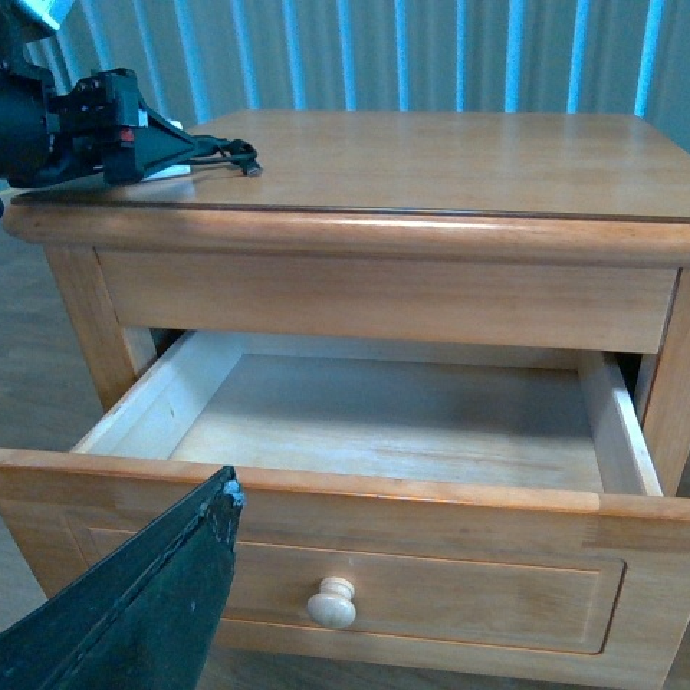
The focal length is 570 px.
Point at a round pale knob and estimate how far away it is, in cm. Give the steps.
Pixel: (332, 610)
Edge pixels: (308, 603), (352, 603)
Span in the image = 352 − 308 = 44 px
True span ≈ 2.3 cm
Depth = focal length × true span ÷ span in the image = 570 × 2.3 ÷ 44 = 29.8 cm
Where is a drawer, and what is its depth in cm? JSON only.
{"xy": [440, 531], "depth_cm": 27.2}
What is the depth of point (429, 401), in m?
0.503
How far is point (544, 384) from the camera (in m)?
0.523
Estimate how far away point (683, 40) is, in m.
1.346
